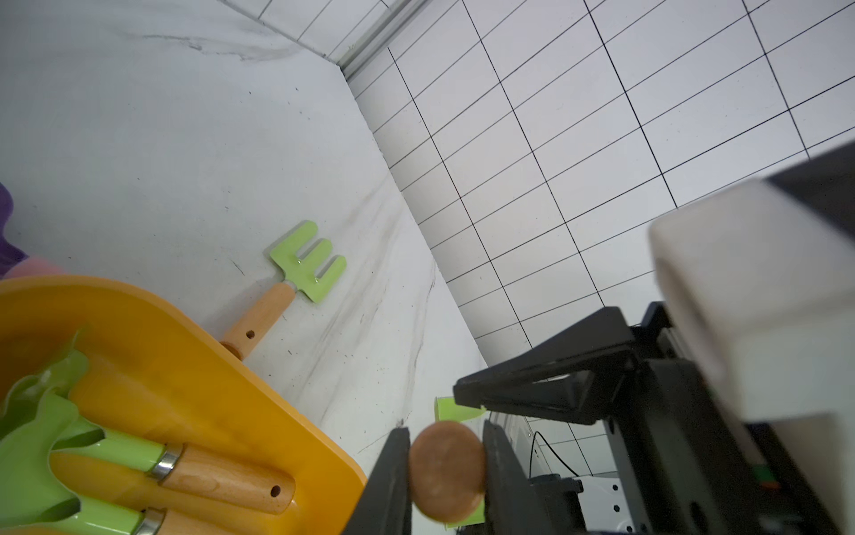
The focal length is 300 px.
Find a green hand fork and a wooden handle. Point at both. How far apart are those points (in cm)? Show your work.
Green hand fork: at (247, 331), depth ~ 23.4 cm
Wooden handle: at (206, 474), depth ~ 18.2 cm
Gap in the image plane ~ 7.2 cm
Depth gap = 23.4 - 18.2 = 5.2 cm
Total distance = sqrt(gap in the image plane**2 + depth gap**2) = sqrt(7.2**2 + 5.2**2) = 8.9 cm
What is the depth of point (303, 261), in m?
0.331
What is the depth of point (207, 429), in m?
0.196
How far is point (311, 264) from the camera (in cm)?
33.8
